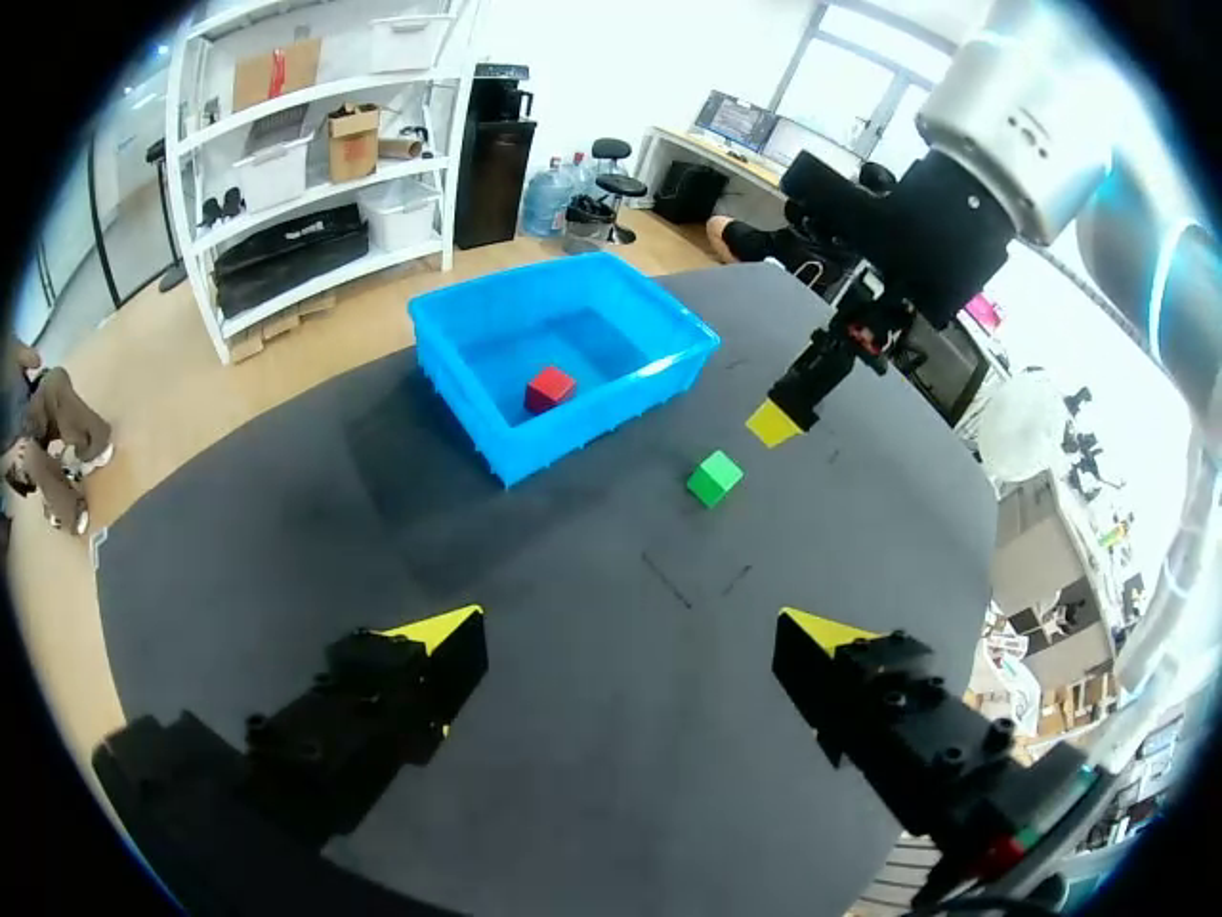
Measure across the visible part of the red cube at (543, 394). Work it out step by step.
True size ≈ 4.2 cm
Edges: (528, 410), (564, 373)
Apparent size = √((564 − 528)² + (410 − 373)²) = 52 px
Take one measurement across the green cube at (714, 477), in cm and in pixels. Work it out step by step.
True size ≈ 4.1 cm
Edges: (696, 496), (731, 461)
Apparent size = √((731 − 696)² + (496 − 461)²) = 49 px
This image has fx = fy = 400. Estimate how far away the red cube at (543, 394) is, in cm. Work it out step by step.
Distance = focal length × true size ÷ apparent size = 400 × 4.2 ÷ 52 = 32.3 cm
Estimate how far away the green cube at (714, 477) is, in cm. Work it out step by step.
Distance = focal length × true size ÷ apparent size = 400 × 4.1 ÷ 49 = 33.5 cm
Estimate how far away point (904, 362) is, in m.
1.288
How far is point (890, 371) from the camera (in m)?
0.637
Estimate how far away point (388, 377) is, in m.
0.312
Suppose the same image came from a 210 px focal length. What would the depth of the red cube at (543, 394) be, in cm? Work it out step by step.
Distance = focal length × true size ÷ apparent size = 210 × 4.2 ÷ 52 = 17.0 cm
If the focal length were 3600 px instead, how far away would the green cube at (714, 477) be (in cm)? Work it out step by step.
Distance = focal length × true size ÷ apparent size = 3600 × 4.1 ÷ 49 = 301.2 cm
